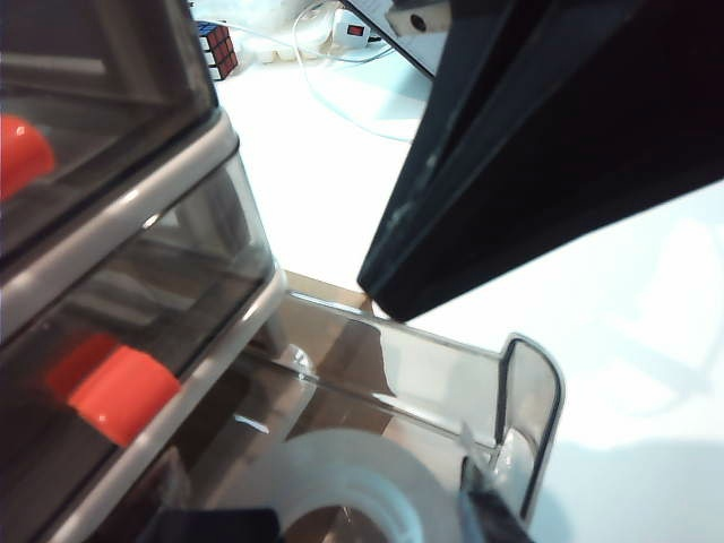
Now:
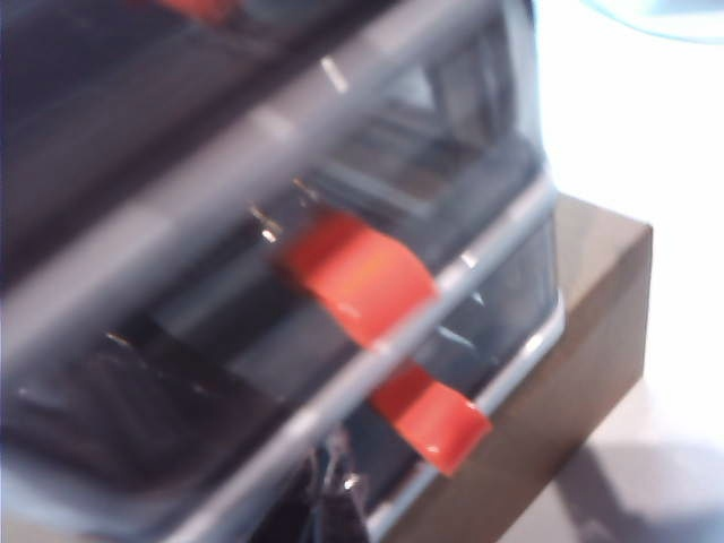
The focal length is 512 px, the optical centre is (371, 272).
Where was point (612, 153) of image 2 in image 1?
[358, 230]
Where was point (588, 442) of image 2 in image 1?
hidden
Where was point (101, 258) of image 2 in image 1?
out of view
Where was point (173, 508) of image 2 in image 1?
out of view
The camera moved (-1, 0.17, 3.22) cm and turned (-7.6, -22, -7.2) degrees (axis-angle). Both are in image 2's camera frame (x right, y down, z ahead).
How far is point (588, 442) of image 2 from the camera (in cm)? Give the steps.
Match in image 1: hidden, so can't triangulate
Depth by eye ~ 22.4 cm
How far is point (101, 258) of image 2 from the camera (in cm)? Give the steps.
Match in image 1: out of view, so can't triangulate
Depth by eye ~ 6.0 cm
